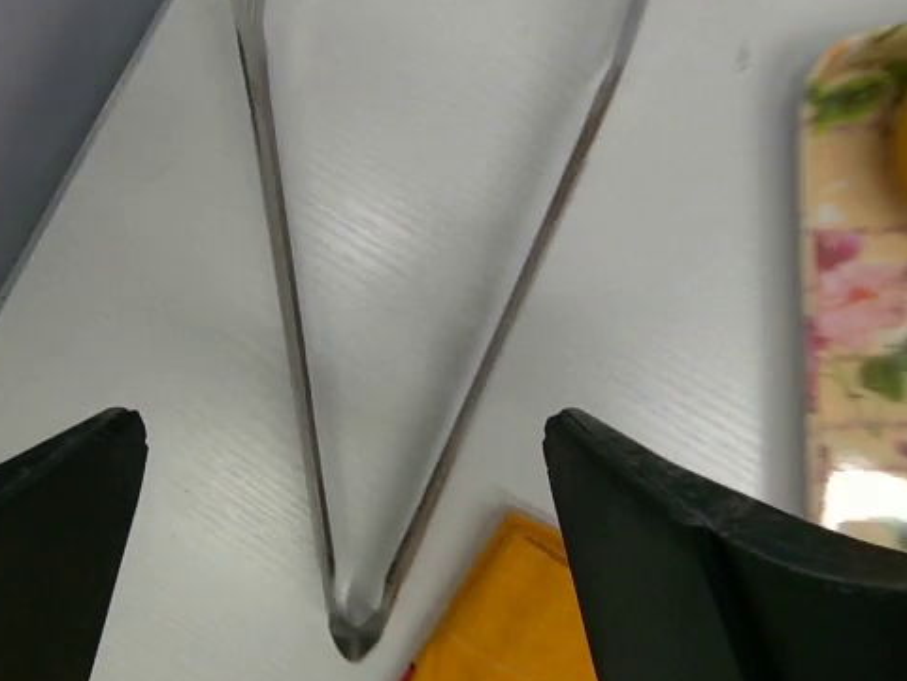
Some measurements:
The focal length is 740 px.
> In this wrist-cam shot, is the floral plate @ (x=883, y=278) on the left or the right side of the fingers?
Right
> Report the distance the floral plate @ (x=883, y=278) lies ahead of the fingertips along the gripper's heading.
~9cm
